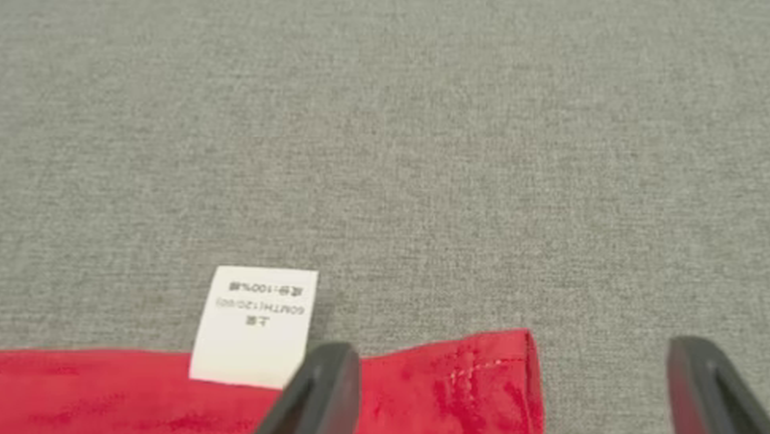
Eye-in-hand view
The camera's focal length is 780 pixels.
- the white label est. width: 0.027 m
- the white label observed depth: 0.189 m
